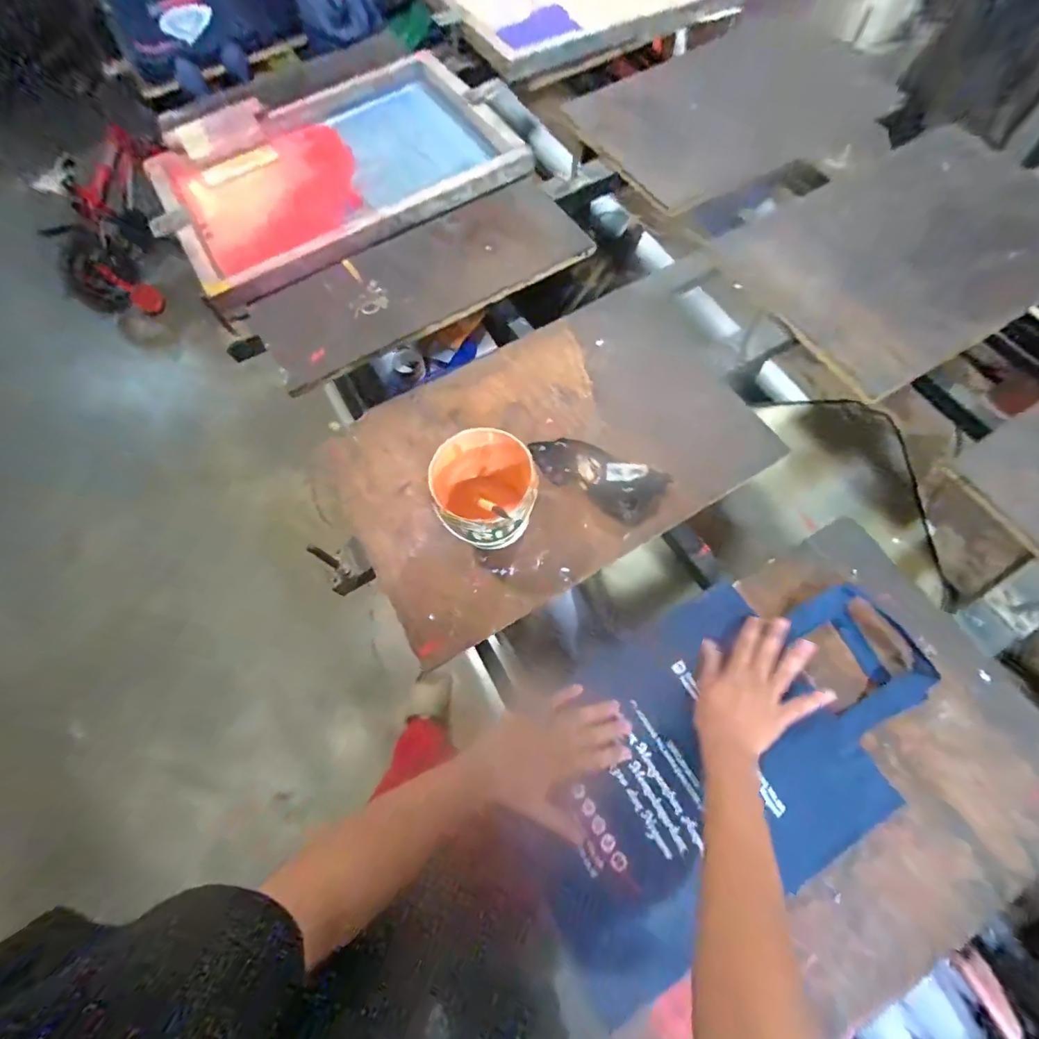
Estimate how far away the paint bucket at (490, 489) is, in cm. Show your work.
Endpoints: (483, 427), (483, 550)
Physical span ≈ 15.8 cm
Apparent span = 550 − 427 = 123 px
Focal length ≈ 460 px
Depth = focal length × physical span ÷ apparent span = 460 × 15.8 ÷ 123 = 59.1 cm
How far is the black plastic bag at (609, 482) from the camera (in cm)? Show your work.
Endpoints: (528, 445), (660, 504)
Physical span ≈ 20.2 cm
Apparent span = √((660 − 528)² + (504 − 445)²) = 145 px
Depth = focal length × physical span ÷ apparent span = 460 × 20.2 ÷ 145 = 64.1 cm
